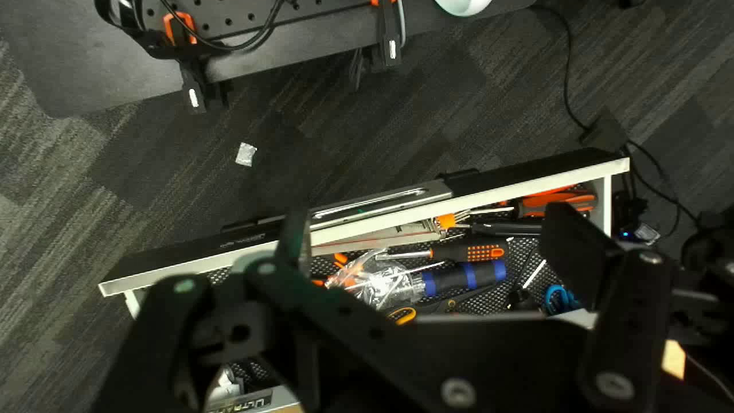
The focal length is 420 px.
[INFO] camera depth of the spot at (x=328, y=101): 1364mm
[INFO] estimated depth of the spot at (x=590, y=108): 1622mm
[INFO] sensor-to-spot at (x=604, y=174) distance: 571mm
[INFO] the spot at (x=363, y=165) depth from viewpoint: 1442mm
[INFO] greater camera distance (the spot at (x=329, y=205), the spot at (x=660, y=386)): The spot at (x=329, y=205)
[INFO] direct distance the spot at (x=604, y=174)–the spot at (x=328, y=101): 959mm
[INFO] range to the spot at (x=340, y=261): 610mm
